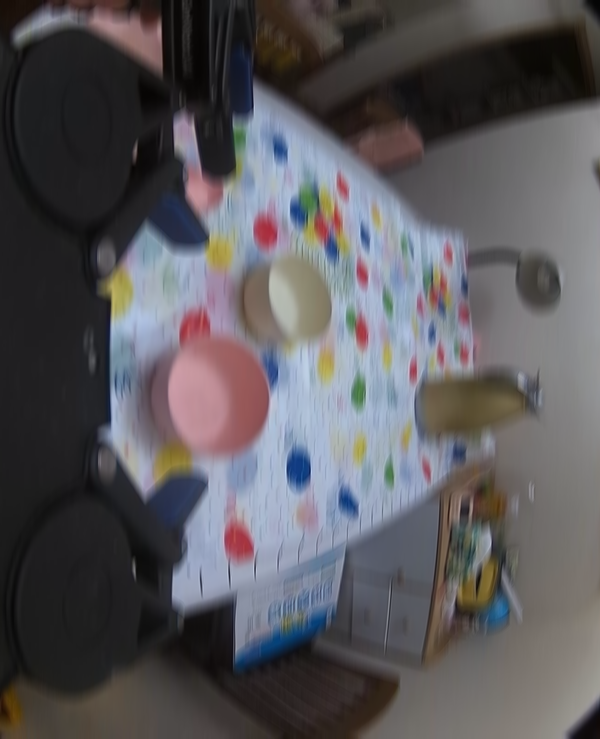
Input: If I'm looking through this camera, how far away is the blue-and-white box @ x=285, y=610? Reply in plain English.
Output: Somewhere near 752 mm.
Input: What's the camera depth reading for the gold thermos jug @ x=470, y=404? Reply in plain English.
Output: It's roughly 641 mm from the lens.
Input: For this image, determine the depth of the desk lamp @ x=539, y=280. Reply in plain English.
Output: Its depth is about 658 mm.
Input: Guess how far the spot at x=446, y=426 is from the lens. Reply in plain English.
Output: 681 mm or so.
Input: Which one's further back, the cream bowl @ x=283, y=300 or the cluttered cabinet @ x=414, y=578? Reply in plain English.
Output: The more distant is the cluttered cabinet.
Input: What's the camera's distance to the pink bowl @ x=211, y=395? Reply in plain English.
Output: The pink bowl @ x=211, y=395 sits about 346 mm away.
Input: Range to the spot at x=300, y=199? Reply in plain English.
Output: 510 mm from the camera.
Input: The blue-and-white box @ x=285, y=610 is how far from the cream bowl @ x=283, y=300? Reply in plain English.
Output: Somewhere around 806 mm.
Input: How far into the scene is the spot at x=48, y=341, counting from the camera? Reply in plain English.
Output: Around 44 mm.
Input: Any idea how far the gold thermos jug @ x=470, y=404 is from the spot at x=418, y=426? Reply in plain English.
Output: It's about 128 mm.
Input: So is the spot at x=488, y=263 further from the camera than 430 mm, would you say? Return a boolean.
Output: true
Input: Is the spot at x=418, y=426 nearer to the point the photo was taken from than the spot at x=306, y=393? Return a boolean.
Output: false
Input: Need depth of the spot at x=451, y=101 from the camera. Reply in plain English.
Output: It's about 2408 mm away.
